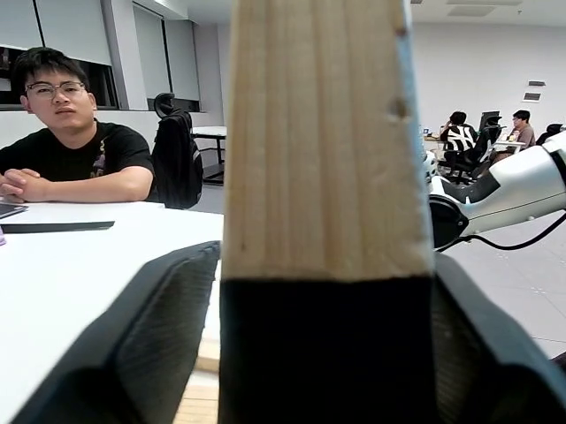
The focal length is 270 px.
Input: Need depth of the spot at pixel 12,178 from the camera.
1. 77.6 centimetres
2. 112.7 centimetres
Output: 1
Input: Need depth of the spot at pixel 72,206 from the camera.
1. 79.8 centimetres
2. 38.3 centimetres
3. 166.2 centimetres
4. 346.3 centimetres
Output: 1
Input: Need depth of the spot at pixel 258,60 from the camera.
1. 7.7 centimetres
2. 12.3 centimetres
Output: 1
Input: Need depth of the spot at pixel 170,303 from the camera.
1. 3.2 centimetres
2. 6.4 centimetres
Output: 2
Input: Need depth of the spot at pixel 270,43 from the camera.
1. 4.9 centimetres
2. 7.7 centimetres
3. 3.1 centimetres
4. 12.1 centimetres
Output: 2
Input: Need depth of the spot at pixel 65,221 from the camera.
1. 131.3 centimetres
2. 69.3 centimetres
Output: 2
